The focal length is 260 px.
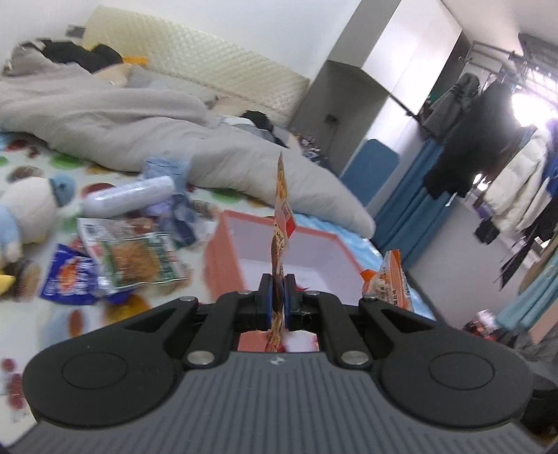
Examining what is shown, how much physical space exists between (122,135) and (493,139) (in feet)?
5.548

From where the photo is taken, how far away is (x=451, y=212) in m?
2.010

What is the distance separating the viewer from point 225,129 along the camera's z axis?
1025 mm

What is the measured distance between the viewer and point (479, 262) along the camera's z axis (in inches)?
67.75

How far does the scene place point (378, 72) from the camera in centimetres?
157.2

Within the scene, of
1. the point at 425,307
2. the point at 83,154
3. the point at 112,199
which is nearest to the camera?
the point at 112,199

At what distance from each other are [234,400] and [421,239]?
97.82 inches

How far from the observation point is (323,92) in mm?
2015

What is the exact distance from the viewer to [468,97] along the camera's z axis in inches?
45.11

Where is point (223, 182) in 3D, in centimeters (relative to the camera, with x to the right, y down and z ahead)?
(-17.2, -11.2, 78.6)

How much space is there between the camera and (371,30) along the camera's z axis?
57.07 inches

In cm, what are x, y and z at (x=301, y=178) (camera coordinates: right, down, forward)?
(8.0, -14.7, 95.2)

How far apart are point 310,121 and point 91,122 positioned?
6.172 feet

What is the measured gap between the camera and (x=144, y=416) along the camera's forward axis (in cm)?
3.6

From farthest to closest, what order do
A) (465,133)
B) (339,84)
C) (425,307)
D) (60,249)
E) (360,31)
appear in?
(339,84) → (360,31) → (465,133) → (425,307) → (60,249)

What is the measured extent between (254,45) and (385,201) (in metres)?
1.874

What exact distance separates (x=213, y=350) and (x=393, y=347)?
0.160 ft

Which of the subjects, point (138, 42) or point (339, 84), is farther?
point (339, 84)

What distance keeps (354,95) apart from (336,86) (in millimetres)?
175

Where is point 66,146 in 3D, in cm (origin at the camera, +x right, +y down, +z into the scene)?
(-57.2, -19.3, 50.9)

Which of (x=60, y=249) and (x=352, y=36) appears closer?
(x=60, y=249)

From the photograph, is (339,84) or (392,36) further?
(339,84)

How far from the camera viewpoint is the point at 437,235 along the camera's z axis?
6.955 ft
